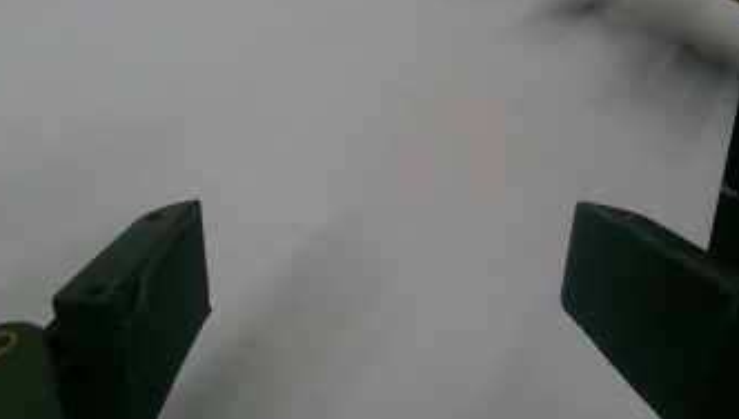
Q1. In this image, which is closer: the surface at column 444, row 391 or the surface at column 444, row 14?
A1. the surface at column 444, row 391

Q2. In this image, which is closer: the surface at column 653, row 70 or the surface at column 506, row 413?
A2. the surface at column 506, row 413

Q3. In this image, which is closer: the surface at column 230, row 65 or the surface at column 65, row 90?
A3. the surface at column 65, row 90

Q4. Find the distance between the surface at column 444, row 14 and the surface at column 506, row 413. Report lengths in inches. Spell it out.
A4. nine inches

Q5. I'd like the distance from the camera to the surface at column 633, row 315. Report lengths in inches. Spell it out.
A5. three inches

